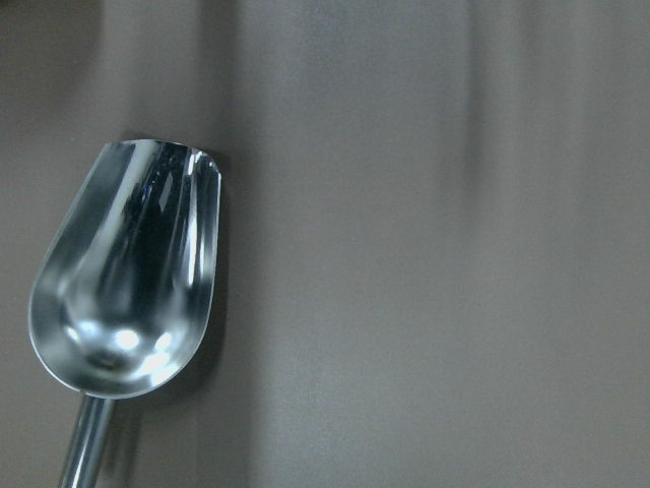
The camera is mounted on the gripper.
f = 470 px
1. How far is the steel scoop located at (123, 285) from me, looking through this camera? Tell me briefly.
I'd estimate 0.257 m.
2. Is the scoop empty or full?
It's empty
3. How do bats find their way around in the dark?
Most bats make high-pitched sounds and listen for the echoes.
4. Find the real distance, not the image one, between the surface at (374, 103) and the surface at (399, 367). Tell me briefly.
I get 0.167 m.
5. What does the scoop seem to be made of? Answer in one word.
Metal
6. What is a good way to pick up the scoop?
Grip it firmly by its handle and lift it without scraping the surface.
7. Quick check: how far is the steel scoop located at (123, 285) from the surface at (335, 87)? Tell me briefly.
They're about 0.169 m apart.
